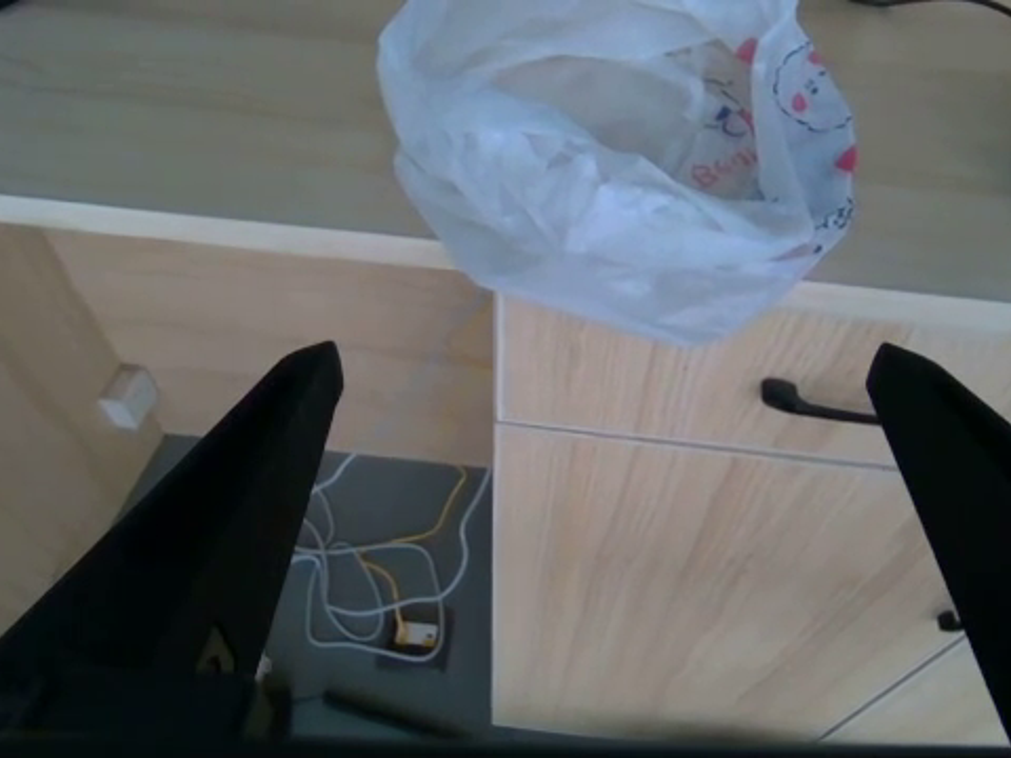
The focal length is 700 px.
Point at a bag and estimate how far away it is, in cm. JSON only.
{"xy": [563, 201], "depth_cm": 28.2}
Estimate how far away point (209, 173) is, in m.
0.39
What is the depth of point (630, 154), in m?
0.28
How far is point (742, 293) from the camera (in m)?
0.32
